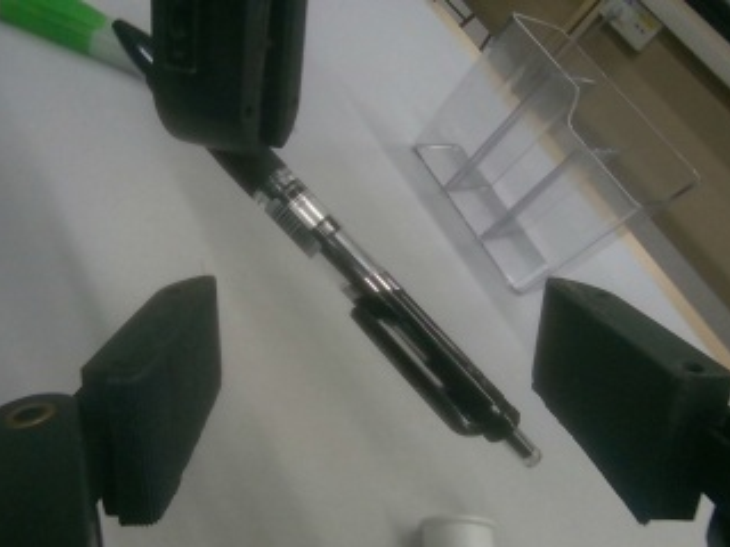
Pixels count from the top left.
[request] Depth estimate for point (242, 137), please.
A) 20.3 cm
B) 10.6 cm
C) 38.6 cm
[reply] B
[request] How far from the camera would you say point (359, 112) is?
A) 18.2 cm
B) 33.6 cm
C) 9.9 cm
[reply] B
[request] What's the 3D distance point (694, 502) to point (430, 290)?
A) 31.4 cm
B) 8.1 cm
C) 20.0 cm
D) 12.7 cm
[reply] C
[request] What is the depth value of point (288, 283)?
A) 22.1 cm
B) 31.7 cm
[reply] A
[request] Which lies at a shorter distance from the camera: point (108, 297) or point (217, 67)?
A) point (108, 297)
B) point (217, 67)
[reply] B
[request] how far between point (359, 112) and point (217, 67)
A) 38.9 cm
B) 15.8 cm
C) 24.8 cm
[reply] C
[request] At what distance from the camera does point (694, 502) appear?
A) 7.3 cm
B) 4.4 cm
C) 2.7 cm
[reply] A
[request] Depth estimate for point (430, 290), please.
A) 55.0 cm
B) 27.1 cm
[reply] B
